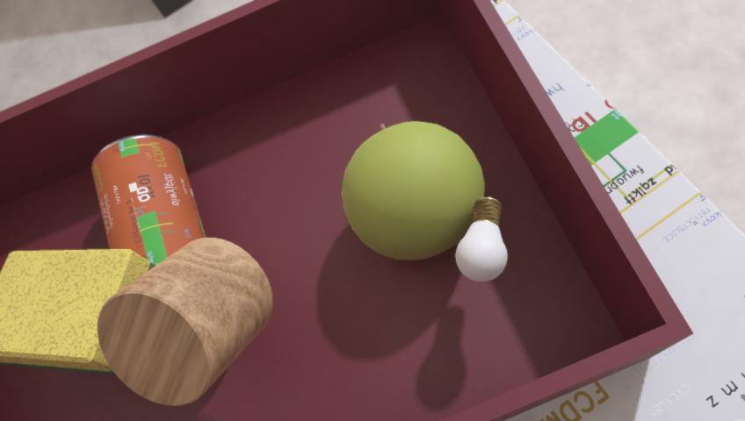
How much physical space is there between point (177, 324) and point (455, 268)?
16.7 centimetres

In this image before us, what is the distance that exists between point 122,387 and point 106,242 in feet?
0.309

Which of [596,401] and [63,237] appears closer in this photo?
[596,401]

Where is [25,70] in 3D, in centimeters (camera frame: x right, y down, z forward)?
(-92.3, -37.3, 166.8)

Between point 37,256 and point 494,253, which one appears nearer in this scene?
point 494,253

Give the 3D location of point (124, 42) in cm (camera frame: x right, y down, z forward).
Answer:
(-65.2, -44.2, 164.5)

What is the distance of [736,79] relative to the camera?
4.350 ft

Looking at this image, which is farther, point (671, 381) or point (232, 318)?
point (671, 381)

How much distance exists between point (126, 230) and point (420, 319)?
0.558ft

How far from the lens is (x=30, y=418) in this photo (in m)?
0.371

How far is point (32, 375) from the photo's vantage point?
380 millimetres

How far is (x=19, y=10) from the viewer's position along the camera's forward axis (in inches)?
68.97

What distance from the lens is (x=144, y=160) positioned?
36.3 centimetres

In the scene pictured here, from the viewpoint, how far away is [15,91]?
64.87 inches

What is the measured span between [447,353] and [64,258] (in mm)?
210

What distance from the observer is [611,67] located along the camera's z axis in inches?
54.48

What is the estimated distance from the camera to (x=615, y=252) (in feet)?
0.941
